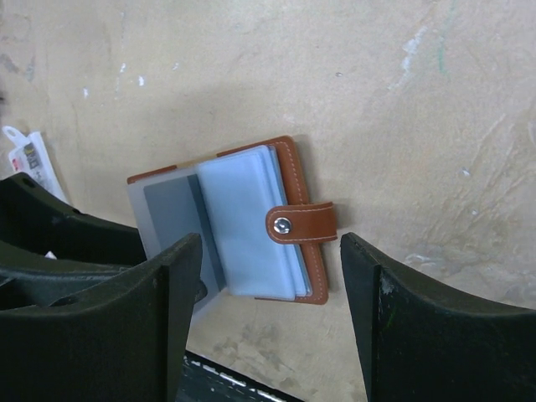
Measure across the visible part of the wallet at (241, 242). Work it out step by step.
Actual size ≈ 10.0 cm
Opposite edges: (218, 154), (256, 298)
Apparent size = √((256 - 218)² + (298 - 154)²) = 149 px
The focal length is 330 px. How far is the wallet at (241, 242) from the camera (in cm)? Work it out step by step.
Depth = focal length × actual size / apparent size = 330 × 10.0 / 149 = 22.1 cm
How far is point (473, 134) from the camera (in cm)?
14.9
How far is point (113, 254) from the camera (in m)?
0.210
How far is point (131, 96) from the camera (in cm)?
25.2
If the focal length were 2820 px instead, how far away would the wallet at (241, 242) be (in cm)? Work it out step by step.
Depth = focal length × actual size / apparent size = 2820 × 10.0 / 149 = 189.3 cm
